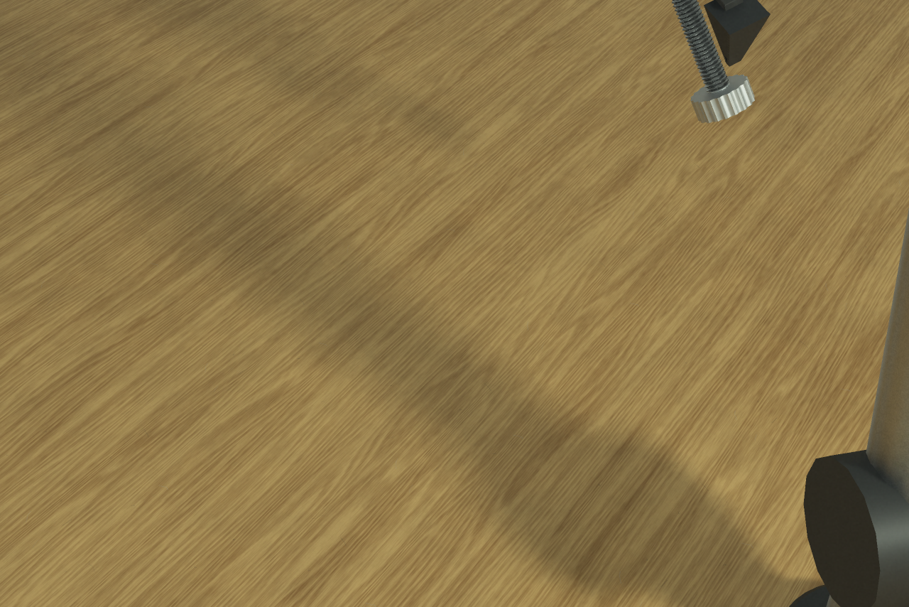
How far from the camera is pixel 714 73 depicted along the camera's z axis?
1.048m

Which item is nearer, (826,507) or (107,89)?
(826,507)

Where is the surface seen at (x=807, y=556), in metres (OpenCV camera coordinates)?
(0.262, 0.188, 0.979)

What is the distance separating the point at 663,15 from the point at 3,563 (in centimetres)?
103.7

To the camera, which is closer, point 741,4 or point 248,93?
point 741,4

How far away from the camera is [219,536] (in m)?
0.991

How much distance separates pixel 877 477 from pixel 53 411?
66.8cm

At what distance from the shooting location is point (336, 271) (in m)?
1.237

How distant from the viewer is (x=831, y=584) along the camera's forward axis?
80.0 cm

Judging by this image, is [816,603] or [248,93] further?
[248,93]

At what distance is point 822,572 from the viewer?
31.90 inches

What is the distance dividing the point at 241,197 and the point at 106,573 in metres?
0.474

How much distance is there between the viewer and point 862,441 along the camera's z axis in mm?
1070

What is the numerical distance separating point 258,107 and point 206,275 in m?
0.296

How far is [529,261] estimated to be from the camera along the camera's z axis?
49.18 inches

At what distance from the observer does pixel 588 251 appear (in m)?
1.261

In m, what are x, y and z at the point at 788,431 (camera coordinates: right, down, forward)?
(0.273, 0.105, 1.078)

